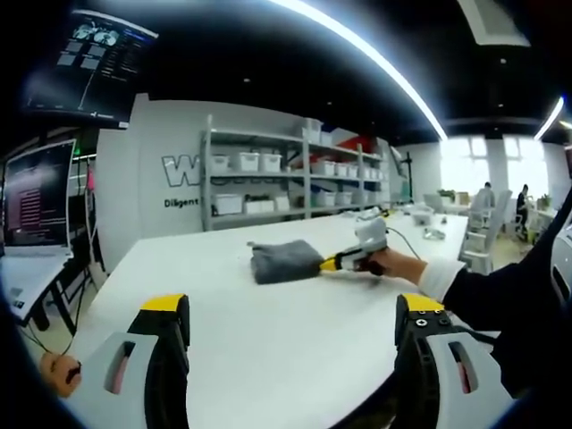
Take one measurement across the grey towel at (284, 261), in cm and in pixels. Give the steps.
Physical size ≈ 19.4 cm
Opposite edges: (251, 264), (324, 259)
Size in the image = √((324 - 251)² + (264 - 259)²) = 73 px
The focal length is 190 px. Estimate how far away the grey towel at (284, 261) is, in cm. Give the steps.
Depth = focal length · physical size / size in the image = 190 · 19.4 / 73 = 50.5 cm
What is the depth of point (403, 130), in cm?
432.0
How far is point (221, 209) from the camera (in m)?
2.45
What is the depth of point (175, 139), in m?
2.30
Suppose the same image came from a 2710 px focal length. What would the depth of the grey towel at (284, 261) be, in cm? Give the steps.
Depth = focal length · physical size / size in the image = 2710 · 19.4 / 73 = 720.2 cm
